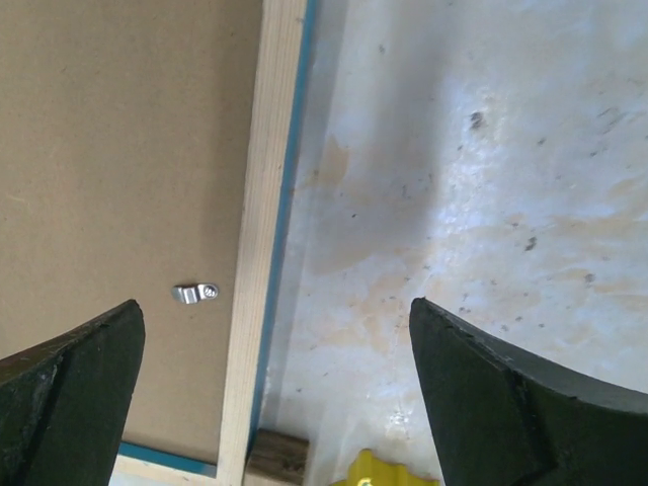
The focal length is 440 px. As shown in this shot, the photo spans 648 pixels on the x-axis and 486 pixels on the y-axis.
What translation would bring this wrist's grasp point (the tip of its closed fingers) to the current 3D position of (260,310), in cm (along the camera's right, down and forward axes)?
(-1.2, 0.8, 4.3)

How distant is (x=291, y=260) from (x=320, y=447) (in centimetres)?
11.6

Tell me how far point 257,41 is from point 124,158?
7.7cm

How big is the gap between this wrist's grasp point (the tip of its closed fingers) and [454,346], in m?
0.060

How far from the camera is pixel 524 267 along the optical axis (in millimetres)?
192

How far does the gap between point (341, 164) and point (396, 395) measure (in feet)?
0.400

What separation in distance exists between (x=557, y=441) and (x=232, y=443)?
191 millimetres

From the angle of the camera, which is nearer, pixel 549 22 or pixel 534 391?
pixel 534 391

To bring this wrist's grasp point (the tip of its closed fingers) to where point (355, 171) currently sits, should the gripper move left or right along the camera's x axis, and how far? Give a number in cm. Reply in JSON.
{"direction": "right", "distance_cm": 2.9}

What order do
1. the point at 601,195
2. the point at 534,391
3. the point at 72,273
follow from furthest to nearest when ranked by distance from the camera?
1. the point at 72,273
2. the point at 601,195
3. the point at 534,391

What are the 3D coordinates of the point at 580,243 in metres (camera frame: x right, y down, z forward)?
(0.104, 0.000, 0.186)

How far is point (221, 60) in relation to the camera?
0.166m

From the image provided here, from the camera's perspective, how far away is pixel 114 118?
0.178 metres

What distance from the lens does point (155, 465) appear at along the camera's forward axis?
0.811ft

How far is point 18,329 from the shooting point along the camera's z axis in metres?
0.227

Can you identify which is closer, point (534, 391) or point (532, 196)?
point (534, 391)

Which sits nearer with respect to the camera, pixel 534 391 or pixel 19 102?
pixel 534 391

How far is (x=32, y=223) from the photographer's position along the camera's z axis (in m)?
0.200

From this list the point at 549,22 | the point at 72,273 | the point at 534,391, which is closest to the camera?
the point at 534,391

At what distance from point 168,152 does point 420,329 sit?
12.4cm

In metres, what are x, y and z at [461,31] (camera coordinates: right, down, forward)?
(0.048, -0.075, 0.158)

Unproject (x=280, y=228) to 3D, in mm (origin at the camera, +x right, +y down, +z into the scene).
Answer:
(-19, -6, 186)

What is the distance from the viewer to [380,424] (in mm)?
234

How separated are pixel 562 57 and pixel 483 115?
3.1cm

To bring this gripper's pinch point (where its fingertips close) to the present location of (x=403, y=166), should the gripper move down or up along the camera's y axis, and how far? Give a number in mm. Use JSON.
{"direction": "up", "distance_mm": 52}

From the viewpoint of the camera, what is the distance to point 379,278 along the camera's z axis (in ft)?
0.657

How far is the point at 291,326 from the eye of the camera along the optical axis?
214 millimetres
